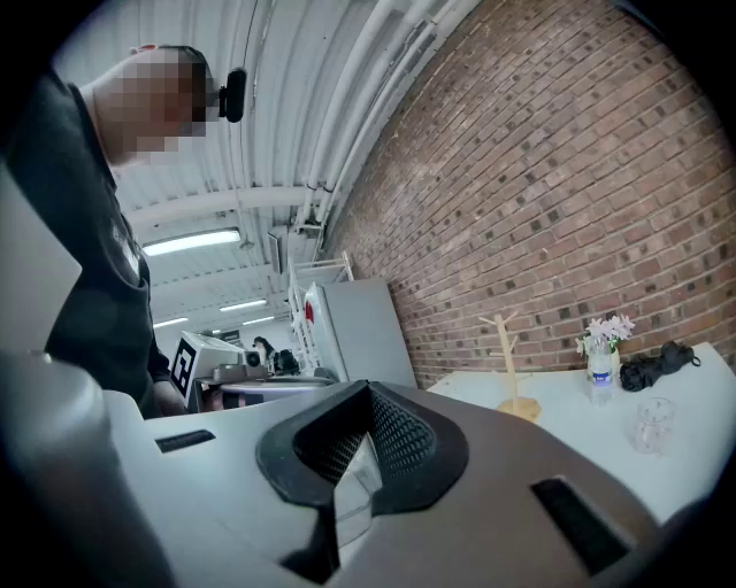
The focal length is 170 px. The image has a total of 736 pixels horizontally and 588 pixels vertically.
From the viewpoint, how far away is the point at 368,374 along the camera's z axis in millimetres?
1057

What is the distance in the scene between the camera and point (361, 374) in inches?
40.74

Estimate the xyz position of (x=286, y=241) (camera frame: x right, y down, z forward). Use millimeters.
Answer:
(-1194, -802, 2344)

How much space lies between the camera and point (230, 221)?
183.0cm

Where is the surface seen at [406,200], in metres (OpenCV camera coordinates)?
(0.251, -0.641, 1.057)

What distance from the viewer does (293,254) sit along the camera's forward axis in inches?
103.88

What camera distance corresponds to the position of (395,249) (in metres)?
1.264

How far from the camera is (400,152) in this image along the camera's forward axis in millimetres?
982

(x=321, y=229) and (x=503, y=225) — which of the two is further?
(x=321, y=229)

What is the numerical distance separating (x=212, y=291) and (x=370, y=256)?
3.909 metres

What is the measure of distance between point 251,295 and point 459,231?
4545 mm

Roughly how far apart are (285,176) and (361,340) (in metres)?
1.870

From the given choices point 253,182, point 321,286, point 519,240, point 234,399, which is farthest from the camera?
point 253,182

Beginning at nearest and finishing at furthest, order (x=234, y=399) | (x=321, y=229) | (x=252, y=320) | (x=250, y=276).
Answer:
(x=234, y=399)
(x=321, y=229)
(x=250, y=276)
(x=252, y=320)

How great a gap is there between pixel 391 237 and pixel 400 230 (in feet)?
0.387

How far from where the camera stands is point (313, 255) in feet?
9.148

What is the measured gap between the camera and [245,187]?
1469 millimetres

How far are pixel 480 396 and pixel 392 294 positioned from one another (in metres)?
0.953

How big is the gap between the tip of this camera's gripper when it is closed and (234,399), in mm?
122

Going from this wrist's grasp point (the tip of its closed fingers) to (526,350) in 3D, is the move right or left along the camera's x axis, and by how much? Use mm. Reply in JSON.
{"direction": "right", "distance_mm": 697}

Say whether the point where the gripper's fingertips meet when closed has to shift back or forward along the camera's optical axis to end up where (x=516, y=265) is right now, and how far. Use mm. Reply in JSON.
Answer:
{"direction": "forward", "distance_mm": 483}

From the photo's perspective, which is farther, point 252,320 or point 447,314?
point 252,320

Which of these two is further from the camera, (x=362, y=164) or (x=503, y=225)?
(x=362, y=164)

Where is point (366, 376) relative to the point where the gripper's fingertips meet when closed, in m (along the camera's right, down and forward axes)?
(-0.008, 0.454, 0.941)

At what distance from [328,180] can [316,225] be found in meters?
0.738

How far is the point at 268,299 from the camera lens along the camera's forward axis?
393.7 centimetres

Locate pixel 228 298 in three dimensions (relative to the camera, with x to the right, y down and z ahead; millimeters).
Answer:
(-3413, 36, 3562)
